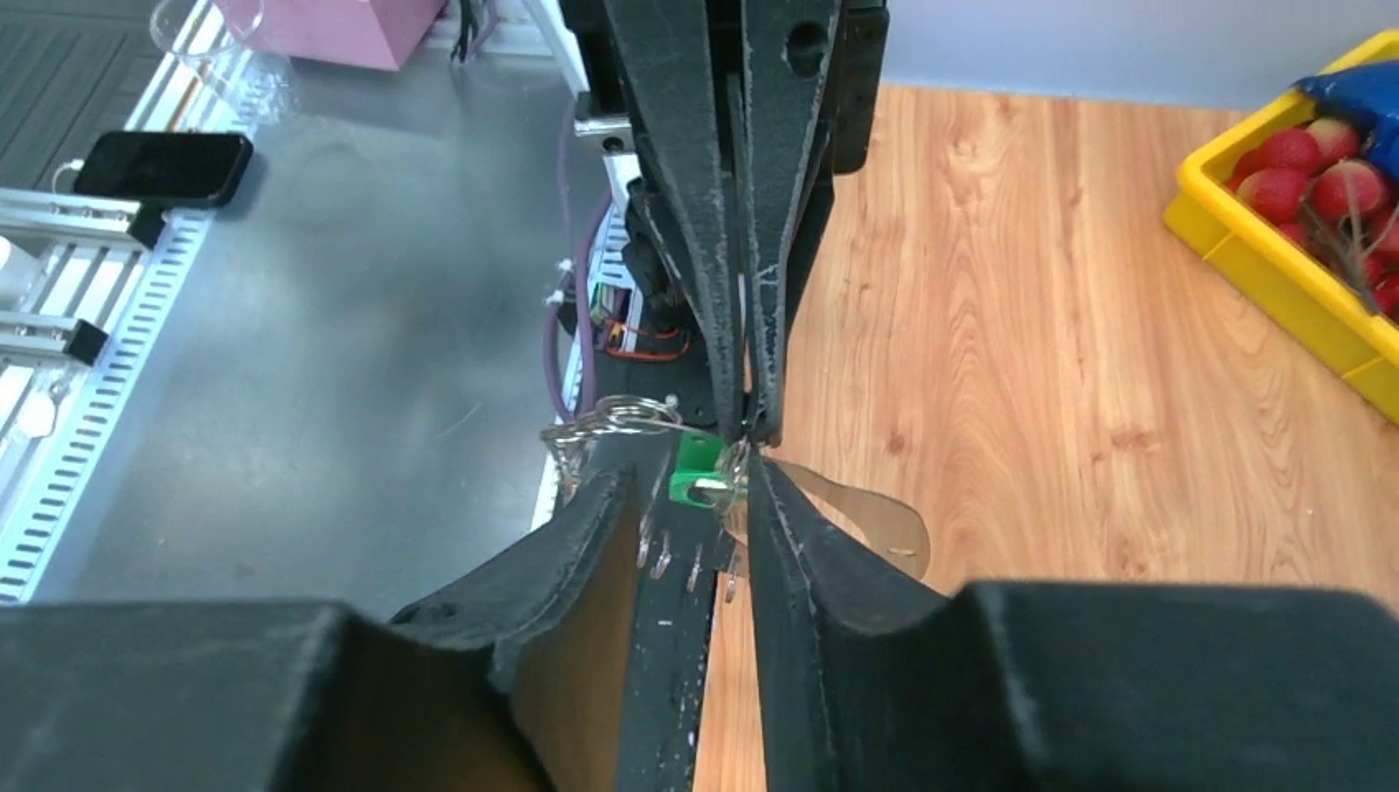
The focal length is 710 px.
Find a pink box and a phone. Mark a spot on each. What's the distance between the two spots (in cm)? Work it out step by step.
Pink box: pixel (342, 32), depth ≈ 62.2 cm
Phone: pixel (167, 169), depth ≈ 61.2 cm
Difference in the image plane ≈ 19.4 cm
Depth difference = 62.2 - 61.2 = 1.0 cm
Total distance = √(difference in the image plane² + depth difference²) = √(19.4² + 1.0²) = 19.4 cm
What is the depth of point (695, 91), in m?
0.133
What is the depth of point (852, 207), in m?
0.590
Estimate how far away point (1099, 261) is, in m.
0.560
